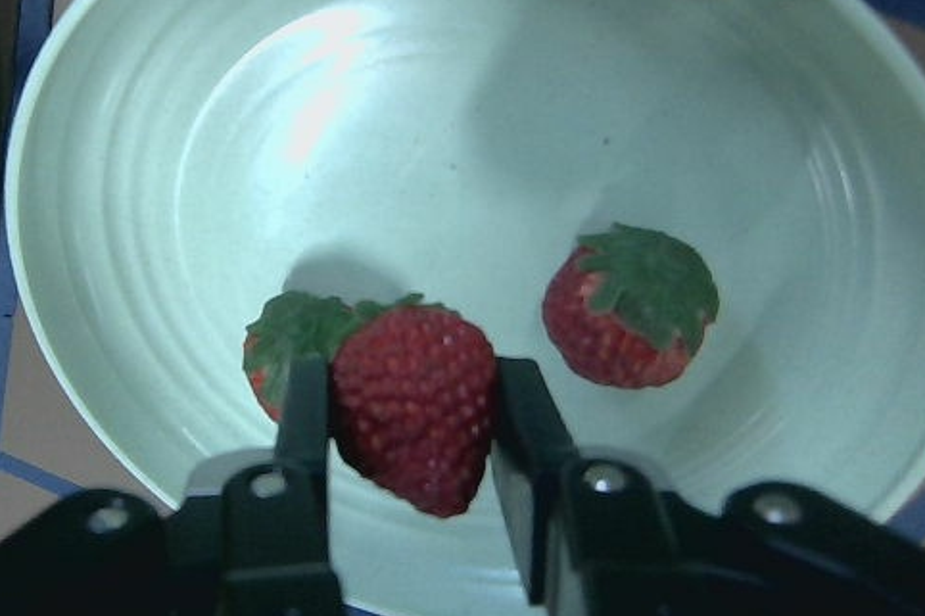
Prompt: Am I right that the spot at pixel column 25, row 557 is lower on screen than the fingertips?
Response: Yes.

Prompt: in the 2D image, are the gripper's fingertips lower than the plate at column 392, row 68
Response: Yes.

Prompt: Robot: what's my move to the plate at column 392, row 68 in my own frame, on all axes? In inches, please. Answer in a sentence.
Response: Your fingertips get to the plate at column 392, row 68 if you move the hand 0 inches to the left, 2 inches up and 1 inch forward.

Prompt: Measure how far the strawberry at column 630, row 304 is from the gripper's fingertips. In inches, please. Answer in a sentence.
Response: The separation between the fingertips and the strawberry at column 630, row 304 measures 2 inches.

